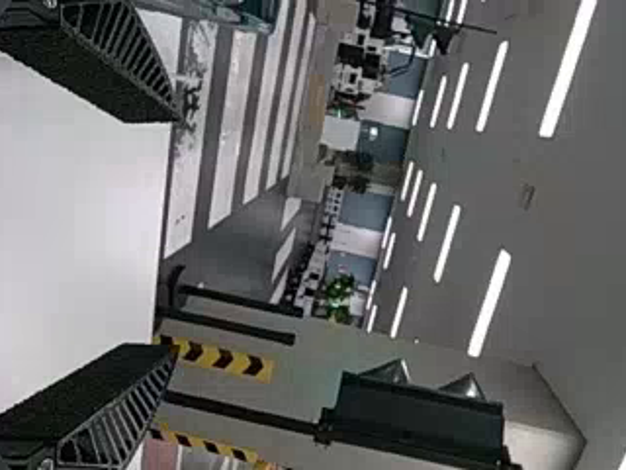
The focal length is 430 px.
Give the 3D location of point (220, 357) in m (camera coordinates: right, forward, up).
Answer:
(-0.558, 2.594, -0.740)

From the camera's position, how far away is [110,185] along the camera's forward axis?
53.5 cm

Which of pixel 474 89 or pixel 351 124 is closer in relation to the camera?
pixel 474 89

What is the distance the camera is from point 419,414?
178.1cm

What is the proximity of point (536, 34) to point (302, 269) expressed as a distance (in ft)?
24.831

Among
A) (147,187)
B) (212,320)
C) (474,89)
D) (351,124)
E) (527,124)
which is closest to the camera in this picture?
(147,187)

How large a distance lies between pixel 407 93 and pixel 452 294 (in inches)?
411.85

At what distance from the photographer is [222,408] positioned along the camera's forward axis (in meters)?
1.774

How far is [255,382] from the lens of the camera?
2585 mm

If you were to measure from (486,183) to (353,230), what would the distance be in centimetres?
988.4

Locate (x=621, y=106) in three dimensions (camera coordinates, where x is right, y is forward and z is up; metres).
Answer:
(2.089, 2.751, 0.870)

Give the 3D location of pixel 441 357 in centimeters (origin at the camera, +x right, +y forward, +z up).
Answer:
(95.1, 309.9, -90.7)

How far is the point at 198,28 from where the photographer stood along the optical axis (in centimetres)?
238.8

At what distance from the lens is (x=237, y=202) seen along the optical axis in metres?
4.055

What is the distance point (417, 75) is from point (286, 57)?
10.868m

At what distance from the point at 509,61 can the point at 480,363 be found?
13.861 feet

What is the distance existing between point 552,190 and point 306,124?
4267 millimetres

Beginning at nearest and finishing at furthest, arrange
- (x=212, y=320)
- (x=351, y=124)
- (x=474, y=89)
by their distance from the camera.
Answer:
(x=212, y=320) → (x=474, y=89) → (x=351, y=124)

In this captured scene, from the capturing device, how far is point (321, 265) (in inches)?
478.49

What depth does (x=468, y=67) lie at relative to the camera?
7868 millimetres

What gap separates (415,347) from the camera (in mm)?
3161

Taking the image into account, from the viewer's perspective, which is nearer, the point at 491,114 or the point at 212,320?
the point at 212,320

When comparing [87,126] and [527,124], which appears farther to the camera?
[527,124]
